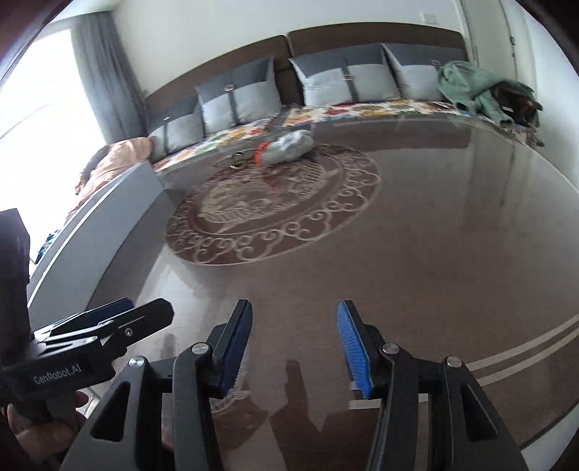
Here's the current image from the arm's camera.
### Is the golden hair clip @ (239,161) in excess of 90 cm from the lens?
no

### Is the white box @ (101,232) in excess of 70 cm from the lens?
no

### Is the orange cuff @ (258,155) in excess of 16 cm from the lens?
yes

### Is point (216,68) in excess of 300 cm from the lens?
no

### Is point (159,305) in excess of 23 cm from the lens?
no

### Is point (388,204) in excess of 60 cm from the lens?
no

